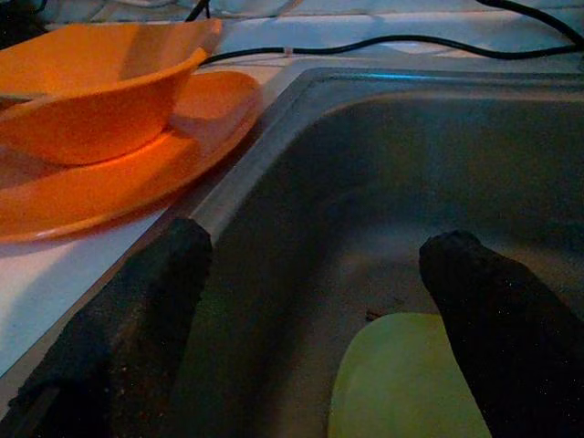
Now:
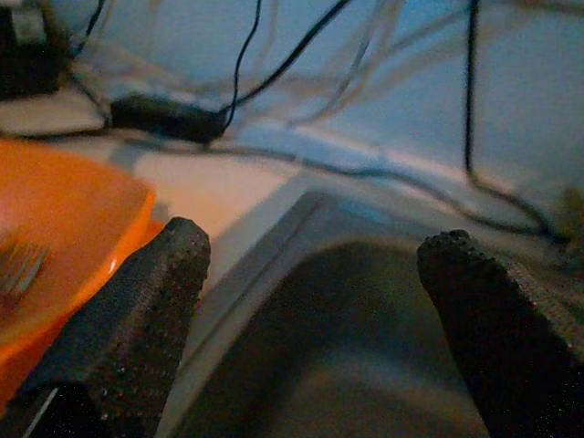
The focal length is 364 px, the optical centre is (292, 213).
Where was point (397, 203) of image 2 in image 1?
[402, 61]
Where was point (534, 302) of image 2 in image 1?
on the gripper
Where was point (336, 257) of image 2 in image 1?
[344, 121]
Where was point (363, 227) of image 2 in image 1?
[368, 87]
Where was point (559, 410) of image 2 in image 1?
on the gripper
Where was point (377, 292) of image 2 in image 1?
[398, 155]
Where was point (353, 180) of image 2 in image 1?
[350, 53]
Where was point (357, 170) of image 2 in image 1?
[352, 42]
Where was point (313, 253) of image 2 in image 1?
[317, 118]
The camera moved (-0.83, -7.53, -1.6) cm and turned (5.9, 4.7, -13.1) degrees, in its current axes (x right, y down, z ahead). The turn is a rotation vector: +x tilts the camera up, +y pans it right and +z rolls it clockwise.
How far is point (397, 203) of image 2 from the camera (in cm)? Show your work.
Same point in image 1: (402, 61)
Lens distortion: small
With the camera's turn undone = (402, 61) rotated by (-5.9, -4.7, 13.1) degrees = (393, 130)
Disparity in y = 130 - 203 = -73 px
Pixels from centre = 130 - 213 = -83 px
Depth = (focal length · move down - pixels from centre · move ahead) / disparity = (364 · (-7.53) - (-83) · (-1.6)) / (-73) = (-2740.92 - 132.8) / (-73) = -2873.72 / (-73) = 39.4 cm
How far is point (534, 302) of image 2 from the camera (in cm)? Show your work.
Same point in image 1: it moves with the camera, so can't triangulate
Estimated depth ≈ 6.7 cm
